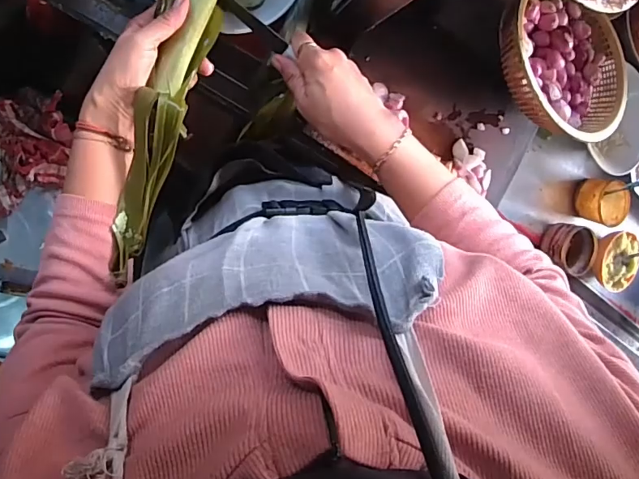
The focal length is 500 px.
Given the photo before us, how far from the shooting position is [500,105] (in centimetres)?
56.8

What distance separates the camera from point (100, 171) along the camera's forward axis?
38.0 centimetres

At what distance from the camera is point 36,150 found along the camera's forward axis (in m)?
0.51

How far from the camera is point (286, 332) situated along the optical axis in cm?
23.0

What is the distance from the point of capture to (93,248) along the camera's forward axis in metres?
0.37

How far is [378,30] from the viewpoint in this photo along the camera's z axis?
527mm

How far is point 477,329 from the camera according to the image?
0.25m

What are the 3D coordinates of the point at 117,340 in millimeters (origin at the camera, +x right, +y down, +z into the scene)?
(-104, 57, 248)

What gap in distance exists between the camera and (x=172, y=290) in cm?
26.2

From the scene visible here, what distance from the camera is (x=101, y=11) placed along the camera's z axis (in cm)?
47.7
